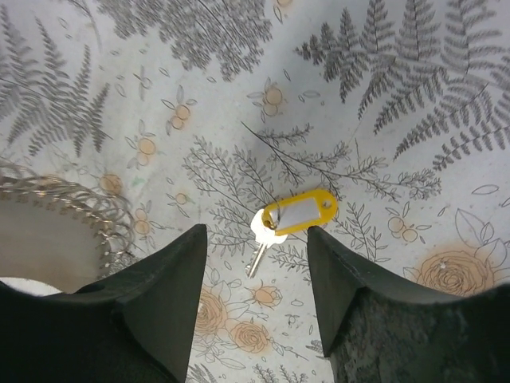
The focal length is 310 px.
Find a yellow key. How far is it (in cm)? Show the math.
Pixel: (292, 215)
Edge pixels: (264, 224), (336, 201)
Size in pixels = sqrt((336 - 264)^2 + (224 - 201)^2) = 76 px
Physical size: about 4.8 cm
Distance from the camera = focal length * physical size / size in pixels = 310 * 4.8 / 76 = 19.6 cm
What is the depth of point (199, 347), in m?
0.24
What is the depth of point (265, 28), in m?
0.18
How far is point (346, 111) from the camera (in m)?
0.18
